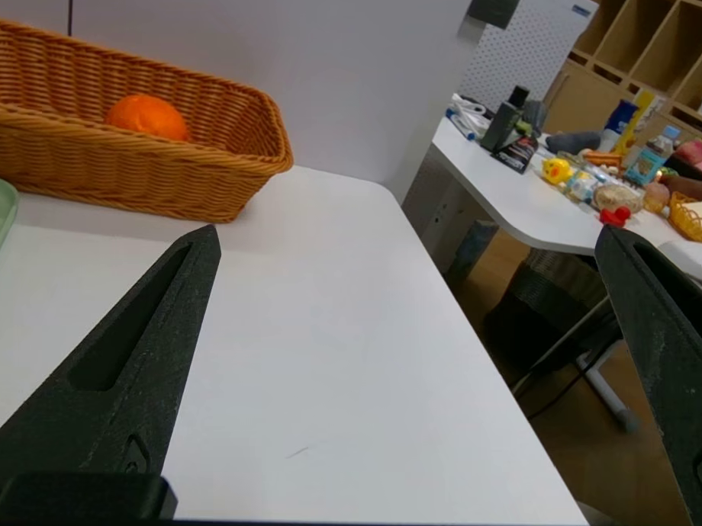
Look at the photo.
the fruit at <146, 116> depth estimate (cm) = 42.7
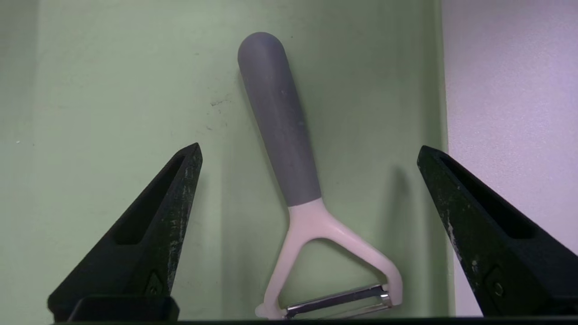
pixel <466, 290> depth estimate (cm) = 13.8
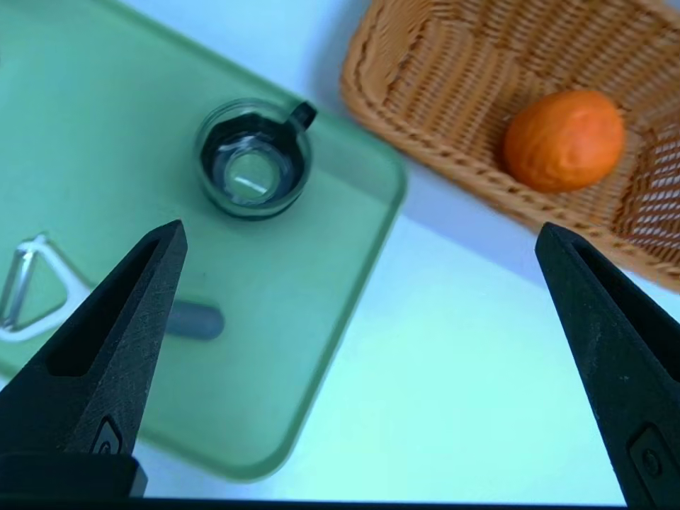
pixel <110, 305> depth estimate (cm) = 8.6
